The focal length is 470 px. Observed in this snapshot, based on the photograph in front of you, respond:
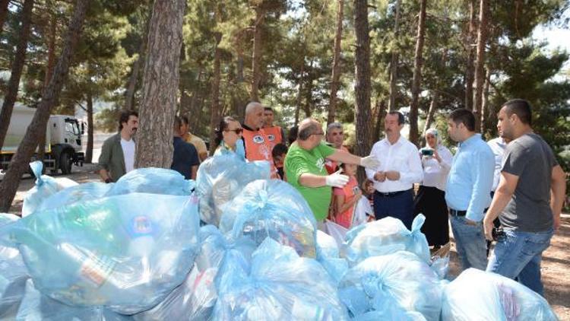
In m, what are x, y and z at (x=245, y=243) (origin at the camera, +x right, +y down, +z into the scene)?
(-0.18, 0.37, 2.11)

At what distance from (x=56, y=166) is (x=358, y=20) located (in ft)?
56.5

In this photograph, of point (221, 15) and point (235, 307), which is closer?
point (235, 307)

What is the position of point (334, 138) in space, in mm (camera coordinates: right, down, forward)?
(516, -232, 4922)

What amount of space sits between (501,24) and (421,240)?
12.9 m

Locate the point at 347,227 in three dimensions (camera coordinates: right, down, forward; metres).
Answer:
(0.55, 0.59, 4.14)

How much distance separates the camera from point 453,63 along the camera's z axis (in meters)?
22.0

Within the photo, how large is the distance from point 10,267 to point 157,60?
7.60 ft

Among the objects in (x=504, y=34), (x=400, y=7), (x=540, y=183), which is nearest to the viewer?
(x=540, y=183)

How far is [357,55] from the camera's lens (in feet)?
22.9

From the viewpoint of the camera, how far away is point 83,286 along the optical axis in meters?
1.59

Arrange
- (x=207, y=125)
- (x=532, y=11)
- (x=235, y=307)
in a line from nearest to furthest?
(x=235, y=307), (x=532, y=11), (x=207, y=125)

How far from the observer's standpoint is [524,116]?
309cm

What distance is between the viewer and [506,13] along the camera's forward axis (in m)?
12.8

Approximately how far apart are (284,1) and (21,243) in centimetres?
1585

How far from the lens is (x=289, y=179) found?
3.51 metres

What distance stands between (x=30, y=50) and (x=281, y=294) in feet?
58.6

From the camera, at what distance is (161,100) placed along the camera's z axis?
3824 millimetres

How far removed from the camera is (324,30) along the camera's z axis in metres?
16.0

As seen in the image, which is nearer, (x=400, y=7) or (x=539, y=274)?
(x=539, y=274)

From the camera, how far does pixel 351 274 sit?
7.06ft

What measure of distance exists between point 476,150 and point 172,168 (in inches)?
107
